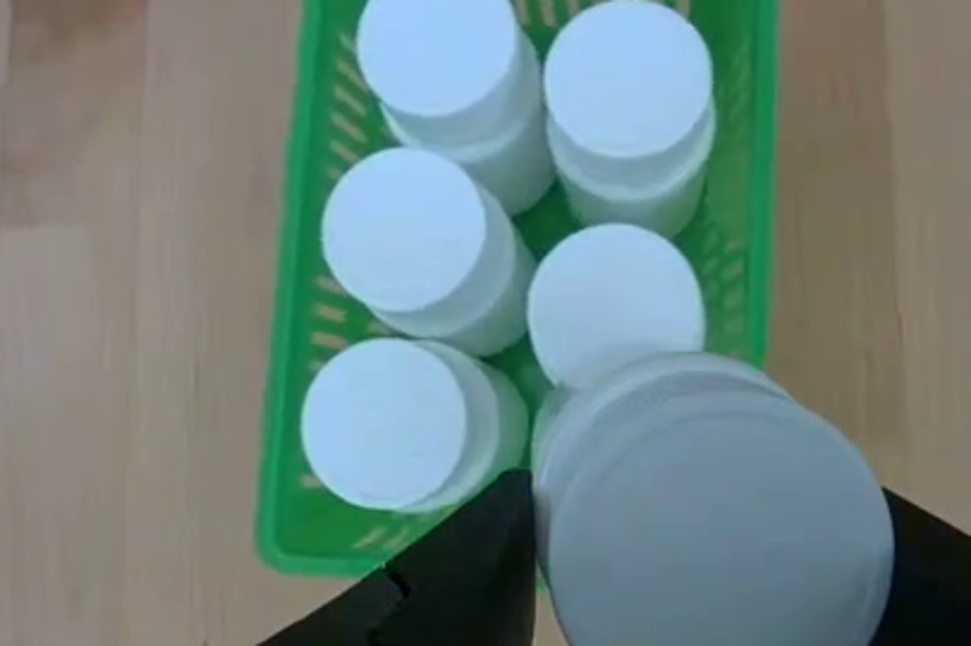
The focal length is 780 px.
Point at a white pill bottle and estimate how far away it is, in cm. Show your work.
Pixel: (713, 539)
Edges: (548, 592), (875, 483)
Apparent size = sqrt((875 - 548)^2 + (592 - 483)^2) = 345 px
Real size: about 3.5 cm
Distance from the camera = focal length * real size / apparent size = 780 * 3.5 / 345 = 7.9 cm
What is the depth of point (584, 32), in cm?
16.5
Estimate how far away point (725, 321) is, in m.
0.183
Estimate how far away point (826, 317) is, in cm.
22.7
